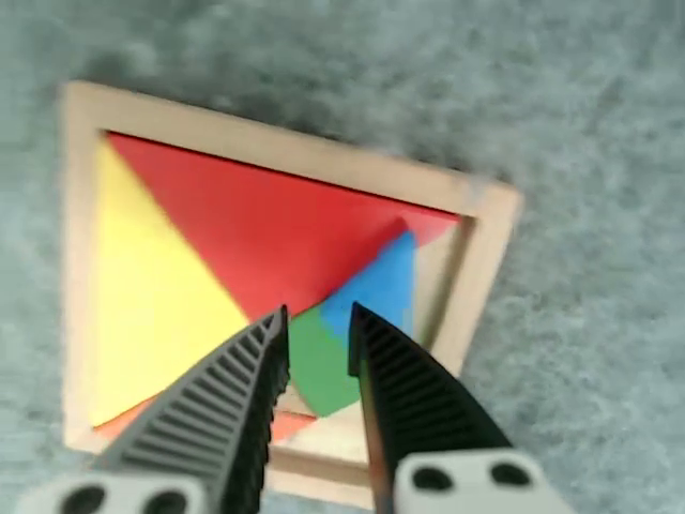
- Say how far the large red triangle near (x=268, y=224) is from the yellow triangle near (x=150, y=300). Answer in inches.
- around 1.7 inches
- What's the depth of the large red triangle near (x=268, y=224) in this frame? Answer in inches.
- around 5.3 inches
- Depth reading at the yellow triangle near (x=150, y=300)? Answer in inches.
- around 5.7 inches
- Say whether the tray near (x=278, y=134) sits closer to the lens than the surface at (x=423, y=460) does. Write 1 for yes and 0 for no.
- 0
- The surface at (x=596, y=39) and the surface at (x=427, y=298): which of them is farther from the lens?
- the surface at (x=427, y=298)
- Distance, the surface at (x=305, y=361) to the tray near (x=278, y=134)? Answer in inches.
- around 2.7 inches
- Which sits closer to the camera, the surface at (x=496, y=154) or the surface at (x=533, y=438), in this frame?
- the surface at (x=496, y=154)
